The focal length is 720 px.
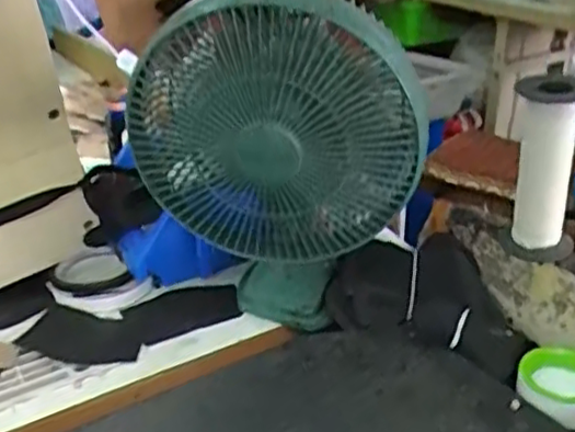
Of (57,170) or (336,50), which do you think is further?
(57,170)

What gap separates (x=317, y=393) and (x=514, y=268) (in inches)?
8.25

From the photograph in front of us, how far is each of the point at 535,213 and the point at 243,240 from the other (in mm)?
238

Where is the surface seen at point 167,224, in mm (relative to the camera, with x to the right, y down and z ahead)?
(-115, 8, 687)

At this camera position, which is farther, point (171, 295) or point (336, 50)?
point (171, 295)

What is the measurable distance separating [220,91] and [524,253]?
0.287 meters

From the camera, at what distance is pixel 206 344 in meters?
0.663

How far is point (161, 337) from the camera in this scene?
26.33 inches

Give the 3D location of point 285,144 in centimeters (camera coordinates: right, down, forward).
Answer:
(-0.2, -5.2, 52.0)

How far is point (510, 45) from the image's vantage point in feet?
5.759

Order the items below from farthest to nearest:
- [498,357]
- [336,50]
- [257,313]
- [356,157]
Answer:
[257,313] → [498,357] → [356,157] → [336,50]

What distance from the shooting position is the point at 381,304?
2.158ft

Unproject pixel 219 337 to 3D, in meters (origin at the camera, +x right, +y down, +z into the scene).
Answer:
(-0.064, 0.113, 0.671)

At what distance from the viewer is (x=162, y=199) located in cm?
60.6

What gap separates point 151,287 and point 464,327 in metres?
0.313

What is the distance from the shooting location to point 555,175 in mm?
549

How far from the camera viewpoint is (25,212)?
693 mm

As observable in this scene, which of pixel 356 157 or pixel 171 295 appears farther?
pixel 171 295

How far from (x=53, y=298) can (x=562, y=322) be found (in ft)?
1.584

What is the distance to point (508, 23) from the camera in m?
1.693

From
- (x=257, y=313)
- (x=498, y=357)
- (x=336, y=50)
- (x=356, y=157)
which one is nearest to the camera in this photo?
(x=336, y=50)

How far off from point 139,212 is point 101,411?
0.220m

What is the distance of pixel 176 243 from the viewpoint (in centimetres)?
71.0
